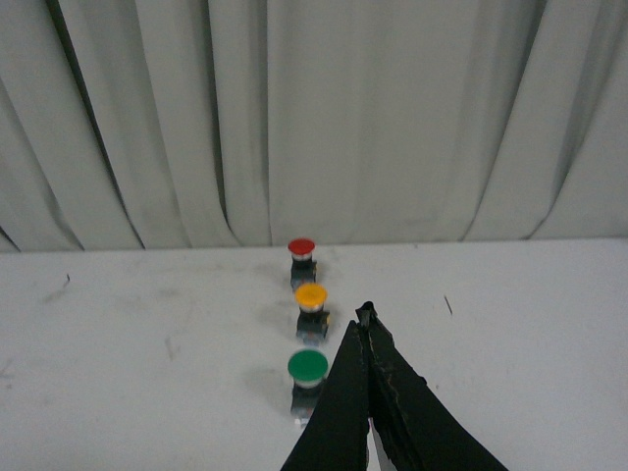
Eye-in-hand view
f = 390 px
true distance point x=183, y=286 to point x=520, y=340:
48.2 centimeters.
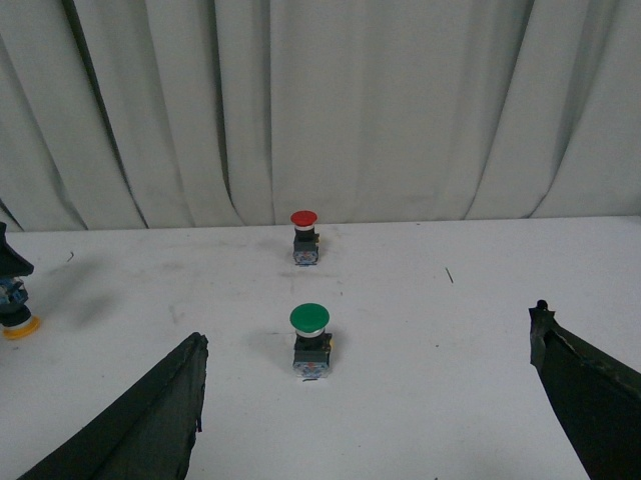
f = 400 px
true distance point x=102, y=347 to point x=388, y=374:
33.3 centimeters.
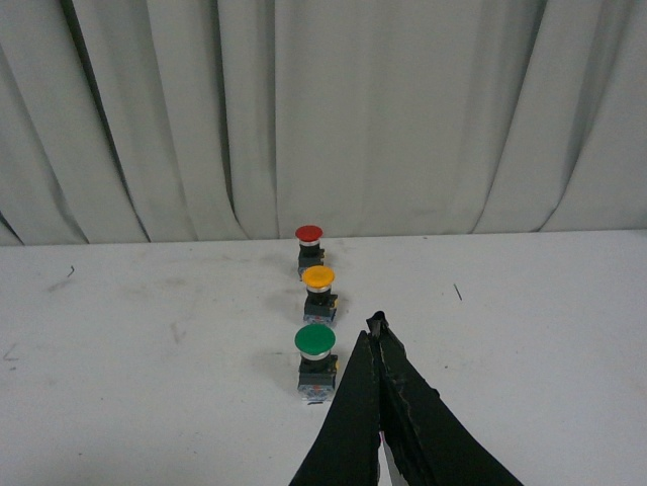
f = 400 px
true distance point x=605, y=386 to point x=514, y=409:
10.9 centimeters.
